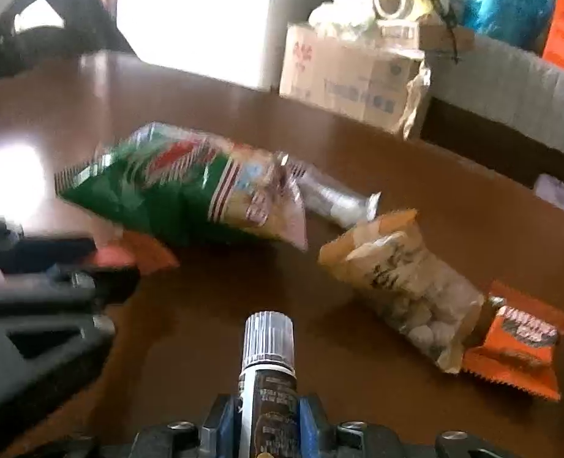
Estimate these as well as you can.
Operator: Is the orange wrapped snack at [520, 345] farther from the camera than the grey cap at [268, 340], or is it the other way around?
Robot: The orange wrapped snack.
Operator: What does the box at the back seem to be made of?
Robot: Brown cardboard
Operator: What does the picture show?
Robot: A gripper holds a small dark bottle with a silver cap over a brown table with several packets on it and a box behind.
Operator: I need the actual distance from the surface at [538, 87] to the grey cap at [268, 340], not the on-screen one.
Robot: 171.1 cm.
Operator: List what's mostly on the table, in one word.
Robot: Packets
